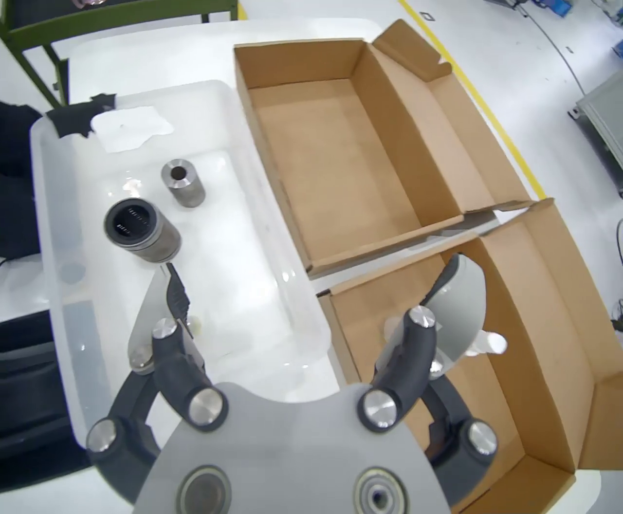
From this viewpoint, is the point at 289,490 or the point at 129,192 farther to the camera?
the point at 129,192

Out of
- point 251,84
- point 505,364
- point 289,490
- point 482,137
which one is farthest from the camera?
point 482,137

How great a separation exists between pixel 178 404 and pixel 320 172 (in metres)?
0.328

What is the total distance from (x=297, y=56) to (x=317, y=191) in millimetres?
211

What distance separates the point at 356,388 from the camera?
6.2 centimetres

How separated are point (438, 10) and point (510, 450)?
2768mm

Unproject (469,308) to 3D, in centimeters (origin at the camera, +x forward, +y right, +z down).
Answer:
(8.3, 6.2, 2.3)

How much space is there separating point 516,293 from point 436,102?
0.392m

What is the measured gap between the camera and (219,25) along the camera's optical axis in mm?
404

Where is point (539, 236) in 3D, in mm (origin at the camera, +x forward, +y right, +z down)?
(371, 410, -17)

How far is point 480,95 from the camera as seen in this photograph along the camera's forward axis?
4.759ft

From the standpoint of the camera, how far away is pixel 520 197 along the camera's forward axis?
0.392 m

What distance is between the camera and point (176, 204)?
0.301 metres

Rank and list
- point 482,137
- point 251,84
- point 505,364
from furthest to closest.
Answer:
point 482,137 → point 251,84 → point 505,364

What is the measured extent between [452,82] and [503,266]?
408mm

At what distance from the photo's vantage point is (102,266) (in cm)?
26.6

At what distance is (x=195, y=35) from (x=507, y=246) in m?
0.606

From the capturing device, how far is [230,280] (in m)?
0.287

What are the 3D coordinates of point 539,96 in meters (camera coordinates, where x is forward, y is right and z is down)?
(1.603, 1.850, -1.158)

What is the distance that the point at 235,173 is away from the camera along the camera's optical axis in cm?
32.6

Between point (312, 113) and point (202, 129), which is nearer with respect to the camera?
point (202, 129)

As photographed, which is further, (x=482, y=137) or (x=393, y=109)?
(x=482, y=137)

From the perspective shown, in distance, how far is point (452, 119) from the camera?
1.457 feet
